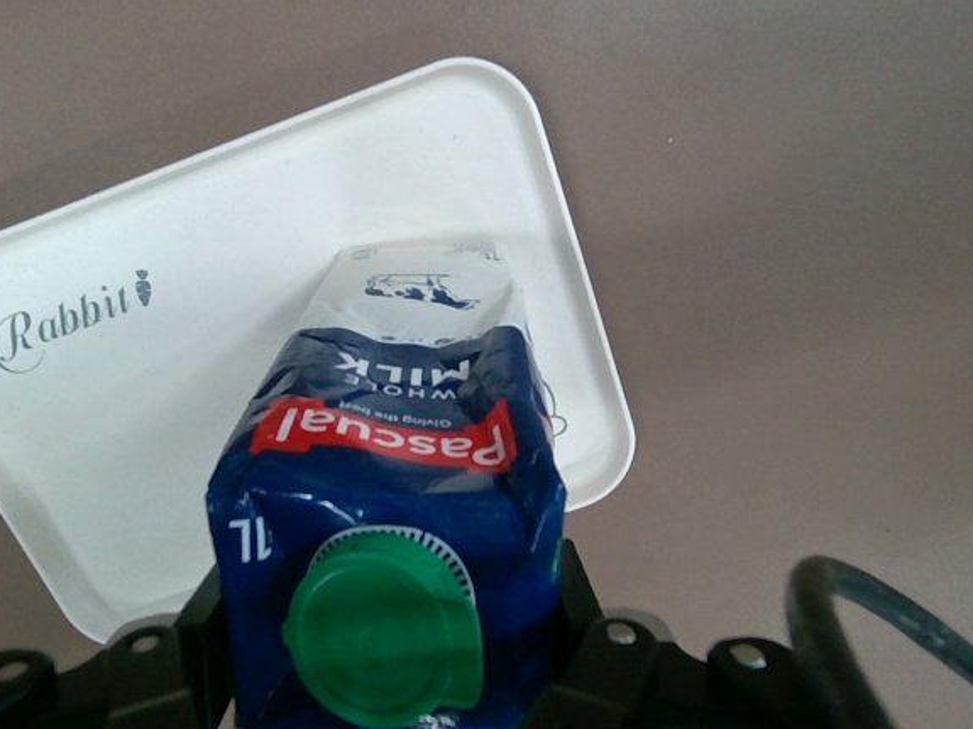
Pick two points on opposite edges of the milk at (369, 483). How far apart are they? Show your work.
True size ≈ 6.4 cm
Edges: (208, 483), (564, 483)
Size in pixels = 564 − 208 = 356 px
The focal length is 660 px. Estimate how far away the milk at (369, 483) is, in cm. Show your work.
Distance from the camera = focal length × true size ÷ size in pixels = 660 × 6.4 ÷ 356 = 11.9 cm
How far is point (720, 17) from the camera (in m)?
0.275
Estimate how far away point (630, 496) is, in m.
0.335
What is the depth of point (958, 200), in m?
0.298
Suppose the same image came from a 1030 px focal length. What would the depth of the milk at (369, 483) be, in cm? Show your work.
Distance from the camera = focal length × true size ÷ size in pixels = 1030 × 6.4 ÷ 356 = 18.5 cm
